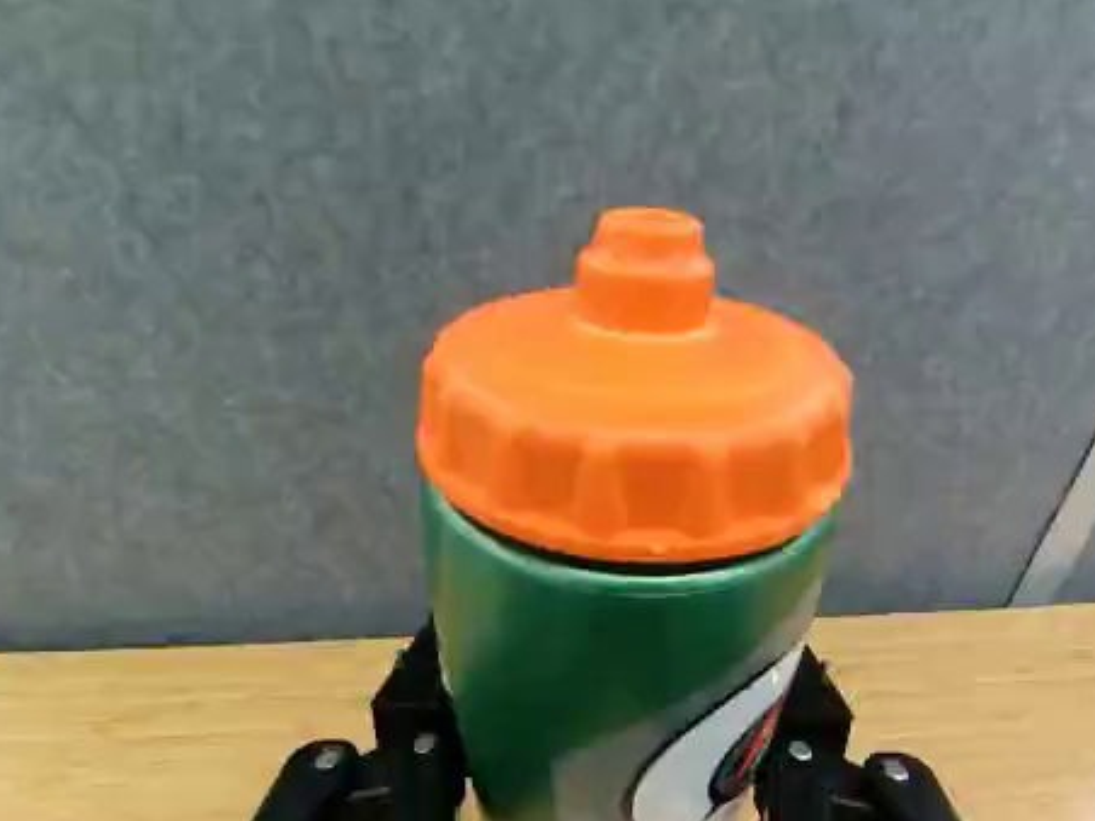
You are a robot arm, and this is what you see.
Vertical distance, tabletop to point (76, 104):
31.3 cm
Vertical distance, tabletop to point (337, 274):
24.0 cm
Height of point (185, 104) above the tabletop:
31.3 cm
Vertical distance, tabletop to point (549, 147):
30.1 cm
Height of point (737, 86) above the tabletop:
33.0 cm
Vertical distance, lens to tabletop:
30.4 cm
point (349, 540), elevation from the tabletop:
6.8 cm
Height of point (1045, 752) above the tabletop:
0.0 cm
